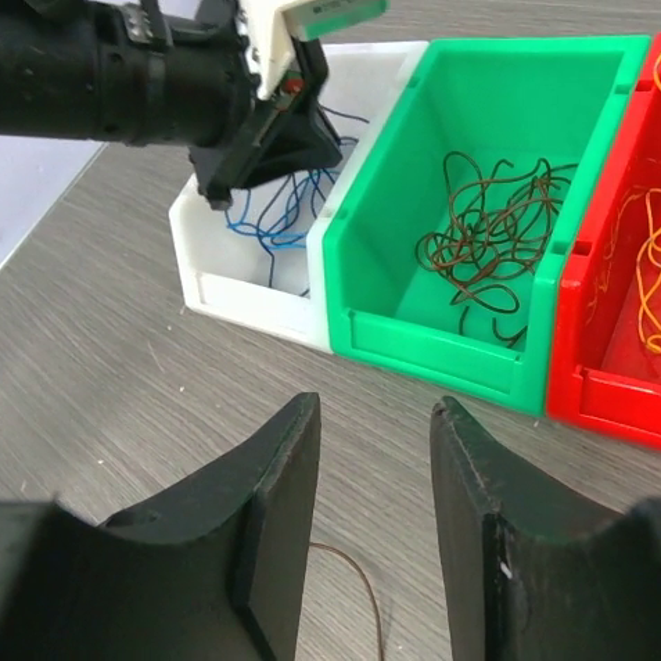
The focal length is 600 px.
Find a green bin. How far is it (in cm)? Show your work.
Position in the image: (518, 100)
Edges: (418, 377), (515, 39)
Apparent size = √((515 − 418)² + (377 − 39)²) = 352 px
Physical size ≈ 18.4 cm
Distance from the camera = focal length × physical size / apparent size = 600 × 18.4 / 352 = 31.4 cm
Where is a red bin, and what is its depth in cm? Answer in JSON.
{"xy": [621, 397], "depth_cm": 24.4}
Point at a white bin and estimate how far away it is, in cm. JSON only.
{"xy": [225, 259], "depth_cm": 39.2}
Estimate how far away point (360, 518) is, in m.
0.310
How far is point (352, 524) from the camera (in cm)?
31.0
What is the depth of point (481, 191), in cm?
35.0
